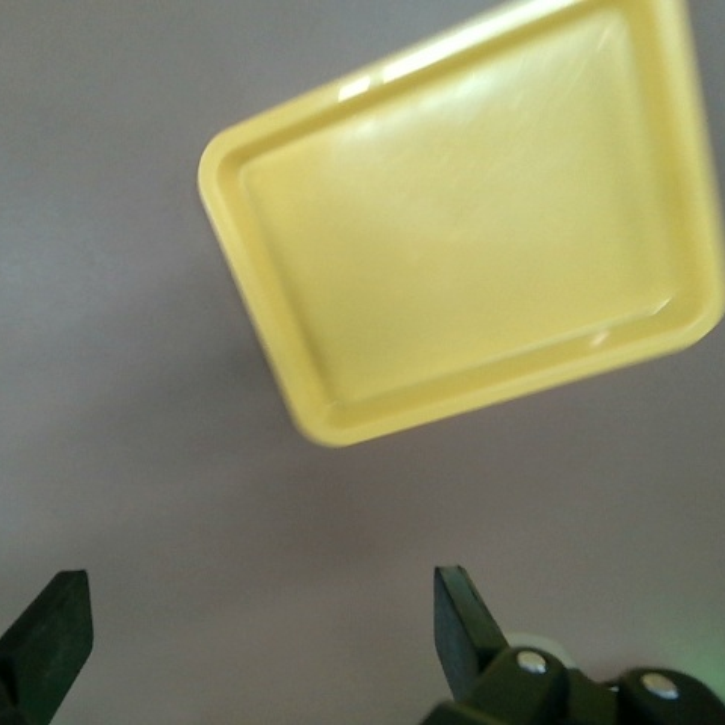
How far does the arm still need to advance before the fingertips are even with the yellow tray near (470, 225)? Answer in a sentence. Looking down the gripper's axis, the fingertips are behind the yellow tray near (470, 225) by 298 millimeters.
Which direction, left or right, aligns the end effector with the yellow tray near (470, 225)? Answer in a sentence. The side of the gripper that the yellow tray near (470, 225) is on is the right.
